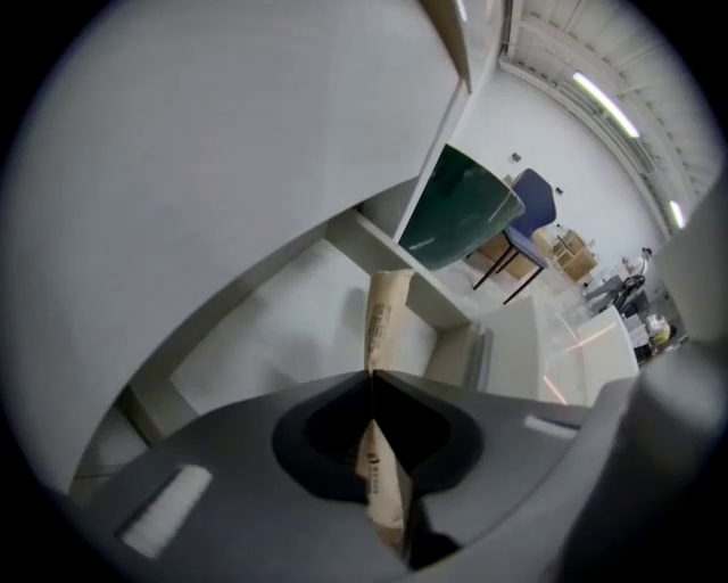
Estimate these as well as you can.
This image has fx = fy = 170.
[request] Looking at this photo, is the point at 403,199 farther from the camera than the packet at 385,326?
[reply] yes
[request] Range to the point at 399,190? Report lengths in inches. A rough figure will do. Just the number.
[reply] 6
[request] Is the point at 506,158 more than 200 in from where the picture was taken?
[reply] no
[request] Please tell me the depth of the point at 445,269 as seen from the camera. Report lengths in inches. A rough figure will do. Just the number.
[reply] 44
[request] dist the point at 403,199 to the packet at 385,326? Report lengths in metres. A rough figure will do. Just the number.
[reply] 0.12
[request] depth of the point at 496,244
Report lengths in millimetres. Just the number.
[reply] 1302
